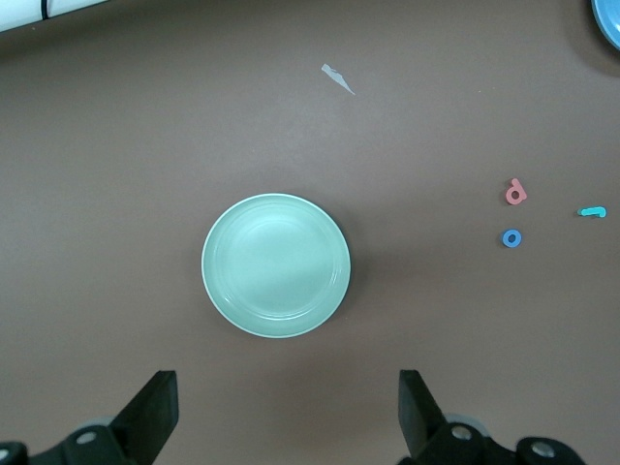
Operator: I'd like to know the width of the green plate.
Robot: Looks like 7.8 in.
